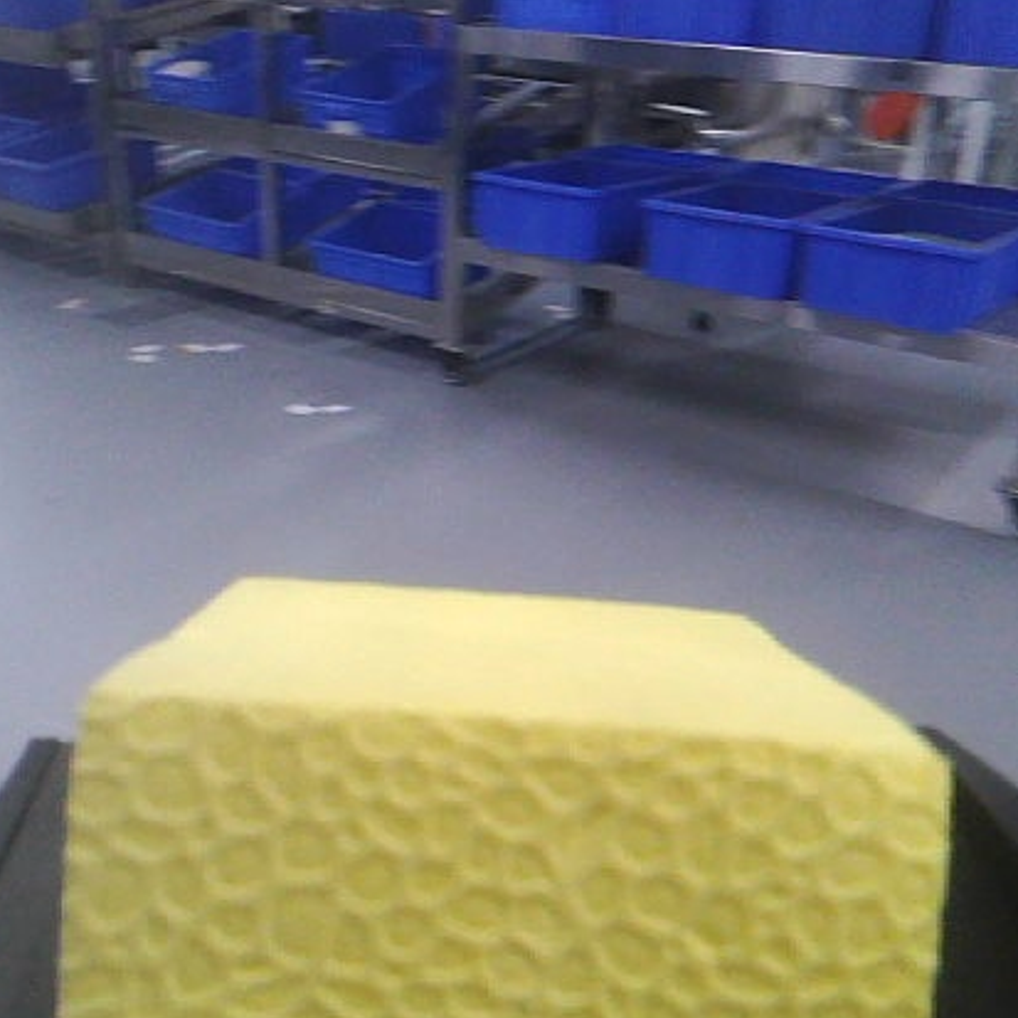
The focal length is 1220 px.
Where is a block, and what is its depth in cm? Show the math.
Position in the image: (420, 851)
Edges: (67, 847), (945, 847)
Apparent span = 945 − 67 = 878 px
Real span ≈ 5.6 cm
Depth = focal length × real span ÷ apparent span = 1220 × 5.6 ÷ 878 = 7.8 cm
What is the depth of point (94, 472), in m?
2.66
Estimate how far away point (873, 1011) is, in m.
0.08
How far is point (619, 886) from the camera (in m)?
0.08
